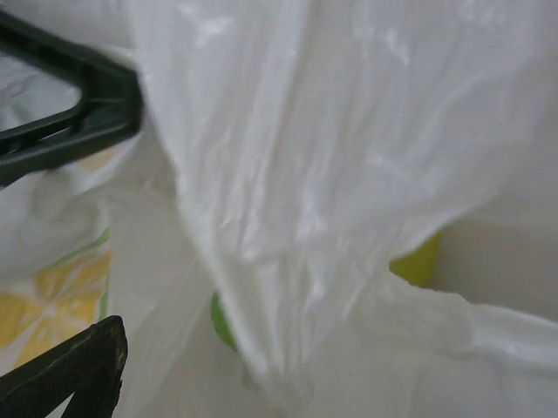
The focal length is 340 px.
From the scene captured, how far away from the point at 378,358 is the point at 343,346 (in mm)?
21

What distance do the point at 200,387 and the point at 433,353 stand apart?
0.591ft

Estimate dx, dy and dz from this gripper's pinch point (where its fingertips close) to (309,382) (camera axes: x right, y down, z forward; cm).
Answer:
(1.4, 6.7, 10.4)

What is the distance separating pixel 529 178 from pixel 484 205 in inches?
1.11

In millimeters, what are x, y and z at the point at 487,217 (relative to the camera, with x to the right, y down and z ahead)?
(120, 5, 198)

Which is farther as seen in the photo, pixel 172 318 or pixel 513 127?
pixel 172 318

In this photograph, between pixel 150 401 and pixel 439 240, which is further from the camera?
pixel 150 401

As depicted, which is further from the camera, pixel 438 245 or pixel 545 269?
pixel 438 245

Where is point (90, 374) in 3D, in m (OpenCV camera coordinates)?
(-0.045, 0.039, 0.079)

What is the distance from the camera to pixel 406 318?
19.1cm

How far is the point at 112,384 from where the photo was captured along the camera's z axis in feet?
0.287

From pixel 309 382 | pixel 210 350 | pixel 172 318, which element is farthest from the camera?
pixel 172 318

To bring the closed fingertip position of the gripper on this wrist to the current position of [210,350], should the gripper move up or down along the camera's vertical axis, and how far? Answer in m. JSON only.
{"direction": "down", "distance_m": 0.080}

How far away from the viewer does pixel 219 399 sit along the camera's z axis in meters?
0.251

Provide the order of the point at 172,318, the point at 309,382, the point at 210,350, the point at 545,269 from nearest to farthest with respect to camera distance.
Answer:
the point at 545,269 < the point at 309,382 < the point at 210,350 < the point at 172,318

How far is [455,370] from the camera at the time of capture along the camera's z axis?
172 millimetres

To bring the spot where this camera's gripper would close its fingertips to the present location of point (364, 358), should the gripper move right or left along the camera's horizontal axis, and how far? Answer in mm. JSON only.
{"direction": "right", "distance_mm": 45}

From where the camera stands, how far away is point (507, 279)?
0.178 metres

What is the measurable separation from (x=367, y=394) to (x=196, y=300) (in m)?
0.177

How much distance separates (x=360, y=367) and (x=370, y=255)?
0.065 m

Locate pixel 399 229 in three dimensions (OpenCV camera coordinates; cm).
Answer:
(6.4, 1.1, 18.6)

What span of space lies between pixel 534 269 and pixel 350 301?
0.313ft

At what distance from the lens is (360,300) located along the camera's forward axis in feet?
0.636

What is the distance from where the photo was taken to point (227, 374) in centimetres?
25.6

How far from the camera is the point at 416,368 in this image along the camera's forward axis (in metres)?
0.183

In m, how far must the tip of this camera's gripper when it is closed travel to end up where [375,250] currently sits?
0.106

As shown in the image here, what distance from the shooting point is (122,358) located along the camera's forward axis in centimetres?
9.3
